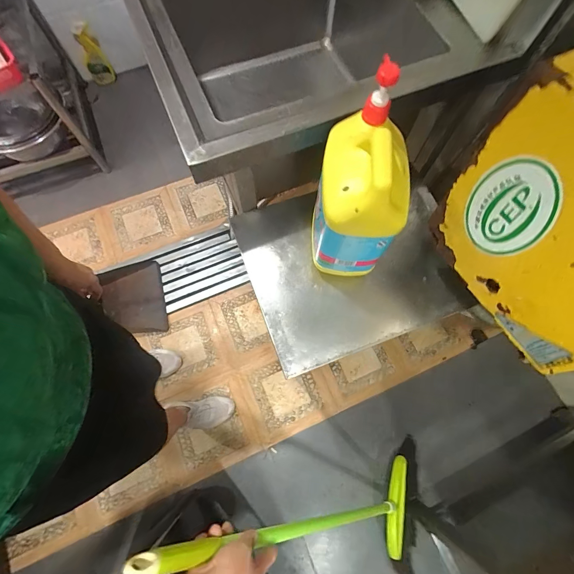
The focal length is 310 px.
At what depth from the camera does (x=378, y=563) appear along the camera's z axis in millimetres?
937

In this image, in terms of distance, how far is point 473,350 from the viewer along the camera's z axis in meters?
1.171

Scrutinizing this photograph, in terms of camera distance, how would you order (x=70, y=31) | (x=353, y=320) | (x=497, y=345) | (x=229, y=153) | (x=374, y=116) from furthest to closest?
(x=70, y=31) > (x=497, y=345) > (x=353, y=320) > (x=229, y=153) > (x=374, y=116)

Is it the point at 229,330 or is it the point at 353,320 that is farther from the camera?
the point at 229,330

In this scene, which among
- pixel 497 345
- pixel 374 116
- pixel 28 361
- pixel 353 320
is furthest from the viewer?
pixel 497 345

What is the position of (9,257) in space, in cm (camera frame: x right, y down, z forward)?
(-20.0, -2.1, 22.0)

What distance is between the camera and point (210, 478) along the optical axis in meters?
1.026

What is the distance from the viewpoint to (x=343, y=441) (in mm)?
1074

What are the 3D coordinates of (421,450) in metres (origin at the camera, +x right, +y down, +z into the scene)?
(0.461, 0.562, 1.052)

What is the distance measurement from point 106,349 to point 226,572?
0.567 meters

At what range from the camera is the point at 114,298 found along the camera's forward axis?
49.04 inches

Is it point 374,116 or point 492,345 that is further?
point 492,345

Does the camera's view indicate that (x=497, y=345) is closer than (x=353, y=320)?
No

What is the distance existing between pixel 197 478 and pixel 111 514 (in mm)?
279

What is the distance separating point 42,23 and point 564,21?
72.24 inches

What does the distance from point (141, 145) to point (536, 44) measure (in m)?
1.699

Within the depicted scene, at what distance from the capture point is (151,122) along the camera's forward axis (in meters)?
1.598

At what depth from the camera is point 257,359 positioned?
1.150 metres

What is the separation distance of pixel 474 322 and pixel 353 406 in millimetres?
562

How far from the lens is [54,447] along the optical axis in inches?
13.97

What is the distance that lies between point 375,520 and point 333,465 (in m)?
0.194

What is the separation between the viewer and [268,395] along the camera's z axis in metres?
1.116

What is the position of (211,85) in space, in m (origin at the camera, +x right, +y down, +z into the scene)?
(-0.243, -0.651, 0.988)
